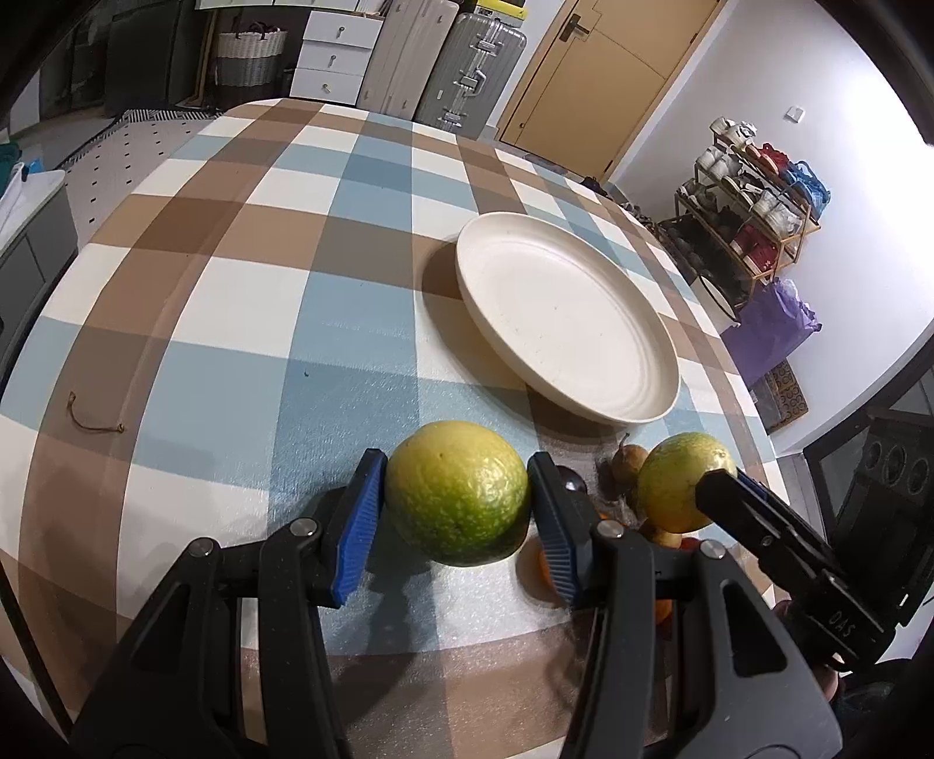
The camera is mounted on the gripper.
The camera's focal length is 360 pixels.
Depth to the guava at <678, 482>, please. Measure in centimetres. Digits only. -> 12.6
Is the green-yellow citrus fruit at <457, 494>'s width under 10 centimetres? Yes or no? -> yes
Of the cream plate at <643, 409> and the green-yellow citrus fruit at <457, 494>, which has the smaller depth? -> green-yellow citrus fruit
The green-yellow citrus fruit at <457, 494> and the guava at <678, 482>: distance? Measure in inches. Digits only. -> 4.0
